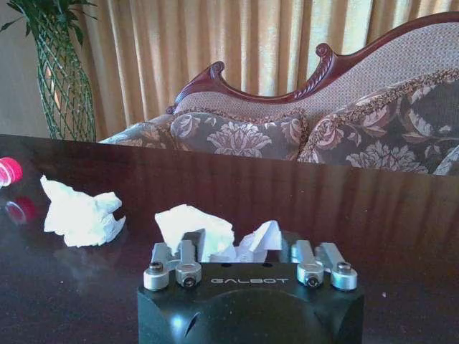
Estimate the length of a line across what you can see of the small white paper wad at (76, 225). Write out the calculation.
Actual size ≈ 5.0 cm
Opposite edges: (71, 246), (84, 193)
Apparent size = √((84 − 71)² + (246 − 193)²) = 55 px
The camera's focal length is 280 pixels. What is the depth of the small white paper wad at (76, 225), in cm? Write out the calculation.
Depth = focal length × actual size ÷ apparent size = 280 × 5.0 ÷ 55 = 25.5 cm
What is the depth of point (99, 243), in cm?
24.5
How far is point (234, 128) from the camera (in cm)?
141.6
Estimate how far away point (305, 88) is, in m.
1.494
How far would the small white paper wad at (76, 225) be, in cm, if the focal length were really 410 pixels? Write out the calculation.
Depth = focal length × actual size ÷ apparent size = 410 × 5.0 ÷ 55 = 37.3 cm
